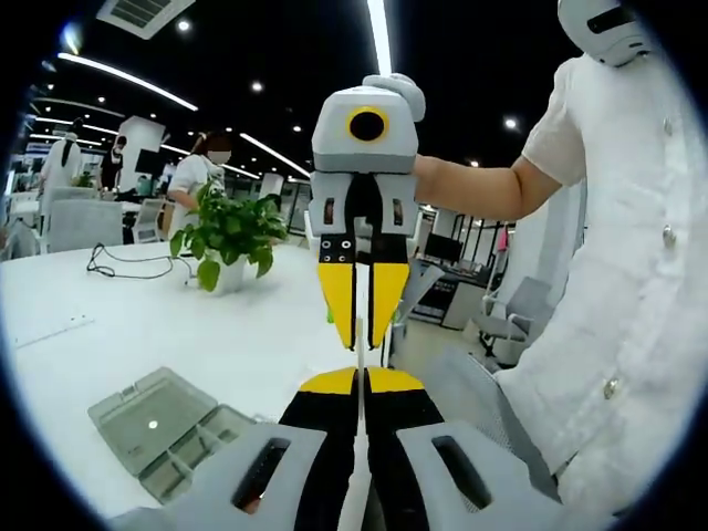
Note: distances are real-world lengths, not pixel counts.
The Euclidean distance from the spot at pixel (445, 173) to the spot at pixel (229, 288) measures 64 cm.
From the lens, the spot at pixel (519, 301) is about 184 cm away.
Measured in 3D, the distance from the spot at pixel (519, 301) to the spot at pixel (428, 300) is 128 cm.
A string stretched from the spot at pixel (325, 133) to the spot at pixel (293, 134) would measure 500 cm.
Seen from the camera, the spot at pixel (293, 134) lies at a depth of 419 cm.
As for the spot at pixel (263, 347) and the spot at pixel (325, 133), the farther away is the spot at pixel (263, 347).
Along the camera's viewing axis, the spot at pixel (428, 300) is 295 cm out.
